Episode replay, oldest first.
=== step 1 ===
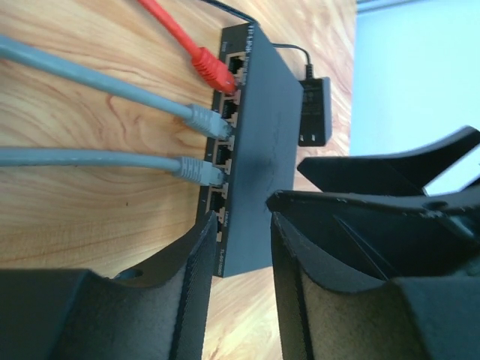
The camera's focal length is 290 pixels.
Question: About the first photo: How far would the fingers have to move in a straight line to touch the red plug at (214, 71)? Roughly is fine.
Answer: About 8 cm.

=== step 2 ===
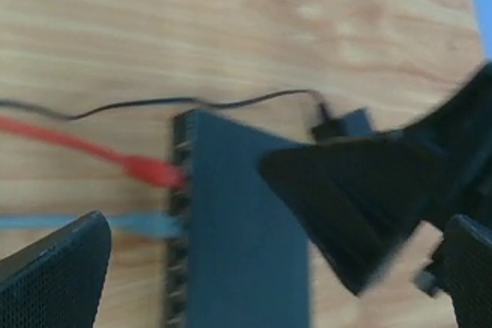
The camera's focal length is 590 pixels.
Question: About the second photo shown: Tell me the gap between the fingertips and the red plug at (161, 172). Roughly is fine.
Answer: 19 cm in a straight line.

